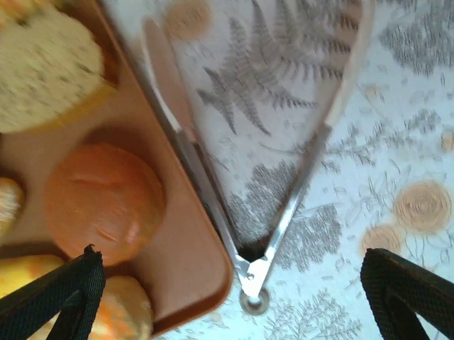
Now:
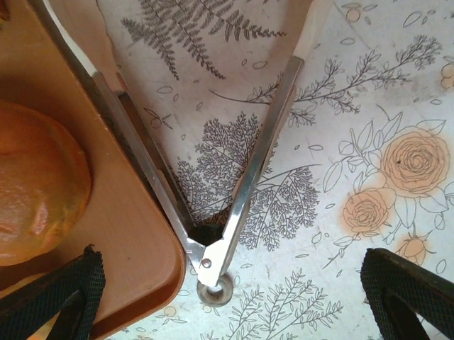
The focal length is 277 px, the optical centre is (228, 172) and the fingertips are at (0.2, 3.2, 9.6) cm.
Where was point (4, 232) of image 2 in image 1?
[109, 240]
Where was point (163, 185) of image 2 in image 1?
[221, 213]
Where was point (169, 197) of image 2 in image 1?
[225, 222]
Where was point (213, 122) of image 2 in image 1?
[260, 166]
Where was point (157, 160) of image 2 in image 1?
[216, 193]
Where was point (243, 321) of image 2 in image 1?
[275, 331]
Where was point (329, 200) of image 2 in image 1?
[350, 232]
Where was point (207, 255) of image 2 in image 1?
[251, 270]
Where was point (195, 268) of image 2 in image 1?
[241, 280]
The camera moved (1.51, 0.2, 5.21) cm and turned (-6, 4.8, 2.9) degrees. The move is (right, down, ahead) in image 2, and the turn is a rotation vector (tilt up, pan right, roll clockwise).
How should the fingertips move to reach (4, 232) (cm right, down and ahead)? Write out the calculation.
Match in image 1: (109, 240)
Lens distortion: small
Corrected for the turn = (109, 240) rotated by (6, -4.8, -2.9) degrees = (86, 219)
Parallax in x = 86 - 4 = 82 px
Pixels from centre = 86 - 228 = -142 px
Depth = (focal length * move right - pixels from centre * move ahead) / parallax = (277 * 1.51 - (-142) * 5.21) / 82 = (418.27 - (-739.82)) / 82 = 1158.09 / 82 = 14.1 cm
Right of the camera = (x - centre x) * depth / focal length = (4 - 228) * 14.1 / 277 = -11.4 cm
Down from the camera = (y - centre y) * depth / focal length = (232 - 172) * 14.1 / 277 = 3.1 cm
From the fingertips = (right, down, depth) - fingertips = (-11.4, 3.1, 14.1) - (0.2, 3.2, 9.6) = (-11.6, -0.1, 4.5) cm
Would the fingertips close on that exact spot? no
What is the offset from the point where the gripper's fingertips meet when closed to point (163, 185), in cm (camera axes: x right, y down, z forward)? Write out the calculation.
Match in image 1: (221, 213)
Lens distortion: small
Corrected for the turn = (221, 213) rotated by (6, -4.8, -2.9) degrees = (199, 185)
Parallax in x = 199 - 163 = 36 px
Pixels from centre = 199 - 228 = -29 px
Depth = (focal length * move right - pixels from centre * move ahead) / parallax = (277 * 1.51 - (-29) * 5.21) / 36 = (418.27 - (-151.09)) / 36 = 569.36 / 36 = 15.8 cm
Right of the camera = (x - centre x) * depth / focal length = (163 - 228) * 15.8 / 277 = -3.7 cm
Down from the camera = (y - centre y) * depth / focal length = (185 - 172) * 15.8 / 277 = 0.7 cm
From the fingertips = (right, down, depth) - fingertips = (-3.7, 0.7, 15.8) - (0.2, 3.2, 9.6) = (-3.9, -2.5, 6.2) cm
Would the fingertips close on that exact spot? no
